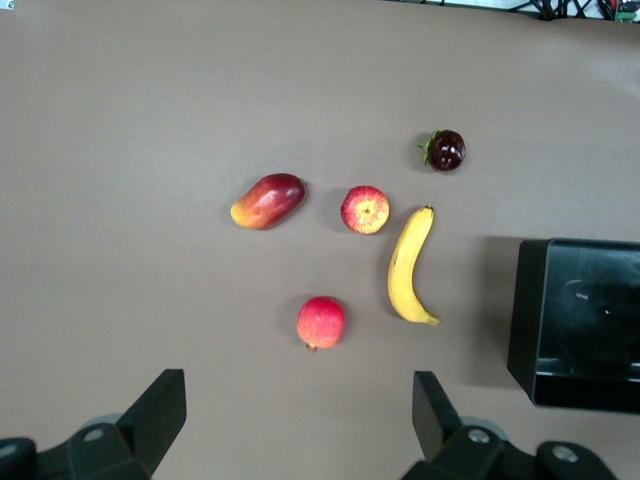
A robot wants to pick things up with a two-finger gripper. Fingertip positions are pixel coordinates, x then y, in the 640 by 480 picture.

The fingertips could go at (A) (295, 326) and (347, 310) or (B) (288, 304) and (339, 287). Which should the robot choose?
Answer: A

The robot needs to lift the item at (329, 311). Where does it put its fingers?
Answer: [[293, 315], [349, 326]]

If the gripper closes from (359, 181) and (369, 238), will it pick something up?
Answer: Yes

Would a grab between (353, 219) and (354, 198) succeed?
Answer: No

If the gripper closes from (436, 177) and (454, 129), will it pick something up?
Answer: Yes

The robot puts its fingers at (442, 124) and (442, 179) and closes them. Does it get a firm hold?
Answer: Yes

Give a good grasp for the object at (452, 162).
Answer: [[428, 129], [455, 175]]

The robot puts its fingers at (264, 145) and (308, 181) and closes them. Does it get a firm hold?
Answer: No

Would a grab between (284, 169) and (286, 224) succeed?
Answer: Yes

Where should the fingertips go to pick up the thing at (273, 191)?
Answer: [[252, 181], [287, 222]]

